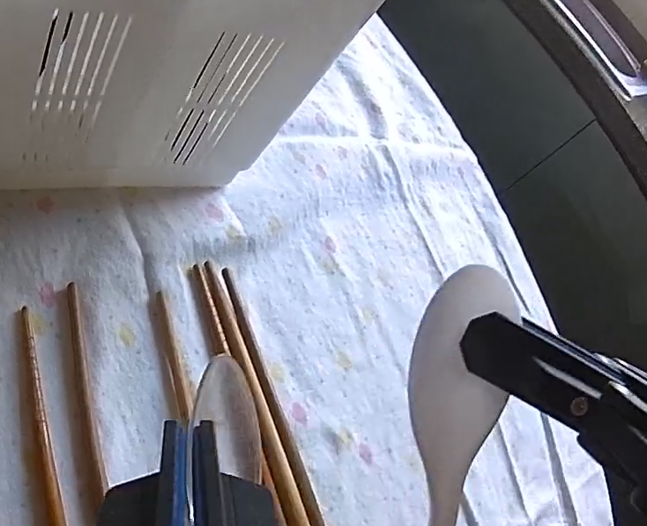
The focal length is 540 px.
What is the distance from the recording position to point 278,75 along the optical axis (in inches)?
7.42

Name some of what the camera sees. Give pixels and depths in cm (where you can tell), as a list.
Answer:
- white spoon [455, 399]: 14.9 cm
- chopsticks [264, 404]

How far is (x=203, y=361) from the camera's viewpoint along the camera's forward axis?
206 millimetres

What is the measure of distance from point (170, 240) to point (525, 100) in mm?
561

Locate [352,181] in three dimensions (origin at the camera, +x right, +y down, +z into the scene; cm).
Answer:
(1.7, -4.6, 30.7)

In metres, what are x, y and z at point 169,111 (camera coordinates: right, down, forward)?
(-0.053, -0.055, 0.185)

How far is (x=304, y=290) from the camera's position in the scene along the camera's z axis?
253 millimetres

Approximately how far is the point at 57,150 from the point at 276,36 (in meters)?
0.090

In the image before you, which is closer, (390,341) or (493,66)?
(390,341)

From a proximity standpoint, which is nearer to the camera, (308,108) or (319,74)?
(319,74)

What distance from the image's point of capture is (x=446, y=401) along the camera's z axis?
0.149 meters

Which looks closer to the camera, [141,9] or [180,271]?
[141,9]

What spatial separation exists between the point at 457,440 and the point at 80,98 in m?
0.159

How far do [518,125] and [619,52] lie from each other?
1.442 ft

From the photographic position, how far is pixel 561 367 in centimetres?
13.6

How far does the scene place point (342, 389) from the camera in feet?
0.785

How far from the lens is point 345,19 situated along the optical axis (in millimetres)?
171

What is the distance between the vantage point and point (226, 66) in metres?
0.174
